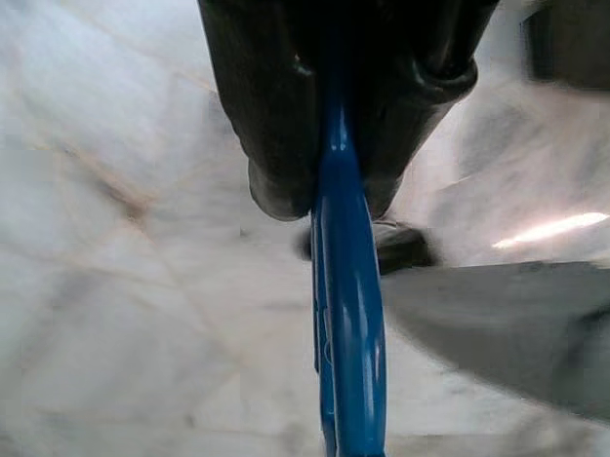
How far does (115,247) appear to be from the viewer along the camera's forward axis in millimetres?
694

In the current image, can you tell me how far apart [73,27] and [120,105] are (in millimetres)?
130

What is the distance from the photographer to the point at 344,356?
66mm

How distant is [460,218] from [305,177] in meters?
0.823

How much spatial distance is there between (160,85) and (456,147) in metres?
0.574

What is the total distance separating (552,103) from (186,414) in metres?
1.051

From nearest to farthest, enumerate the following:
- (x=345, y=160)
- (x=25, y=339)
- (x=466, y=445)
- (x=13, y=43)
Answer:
(x=345, y=160), (x=13, y=43), (x=25, y=339), (x=466, y=445)

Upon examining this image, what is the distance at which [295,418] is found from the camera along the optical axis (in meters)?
0.888

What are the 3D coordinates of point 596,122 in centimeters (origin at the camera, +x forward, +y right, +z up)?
(88.4, 66.4, 24.2)

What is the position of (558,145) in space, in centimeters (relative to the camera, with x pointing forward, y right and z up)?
(86.5, 56.6, 18.5)

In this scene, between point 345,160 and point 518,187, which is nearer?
point 345,160

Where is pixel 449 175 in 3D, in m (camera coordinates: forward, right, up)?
(0.803, 0.297, 0.108)

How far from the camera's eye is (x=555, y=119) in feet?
2.793

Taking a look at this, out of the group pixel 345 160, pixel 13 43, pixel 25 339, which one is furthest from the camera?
pixel 25 339

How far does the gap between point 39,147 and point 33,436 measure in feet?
2.148

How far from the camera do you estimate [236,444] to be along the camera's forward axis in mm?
876

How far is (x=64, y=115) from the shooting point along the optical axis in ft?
2.071

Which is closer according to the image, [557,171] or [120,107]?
[120,107]

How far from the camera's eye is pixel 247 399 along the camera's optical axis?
85.6cm

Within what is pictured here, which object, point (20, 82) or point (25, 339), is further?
point (25, 339)

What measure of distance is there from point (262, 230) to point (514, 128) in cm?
57.6

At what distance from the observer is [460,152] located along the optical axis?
2.618 feet

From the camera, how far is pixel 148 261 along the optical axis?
2.340 feet
